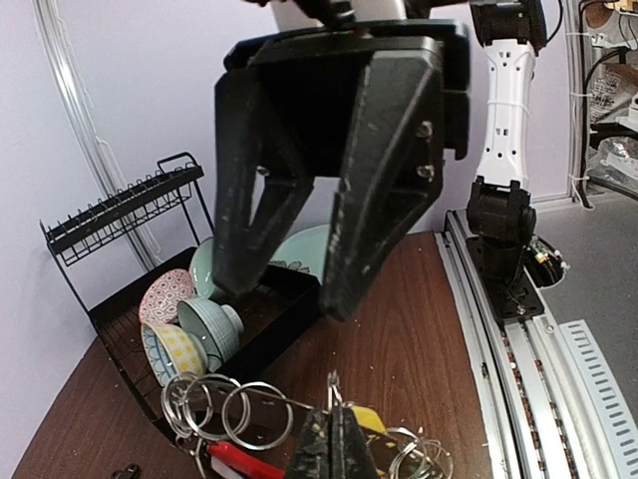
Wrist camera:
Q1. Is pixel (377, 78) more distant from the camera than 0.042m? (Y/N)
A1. Y.

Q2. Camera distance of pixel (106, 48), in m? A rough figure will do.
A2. 0.52

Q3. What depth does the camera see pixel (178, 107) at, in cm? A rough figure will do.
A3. 59

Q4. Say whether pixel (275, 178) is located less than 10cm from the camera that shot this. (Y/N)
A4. N.

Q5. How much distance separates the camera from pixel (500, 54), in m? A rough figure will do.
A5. 0.34

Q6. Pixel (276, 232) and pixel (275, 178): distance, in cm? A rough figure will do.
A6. 3

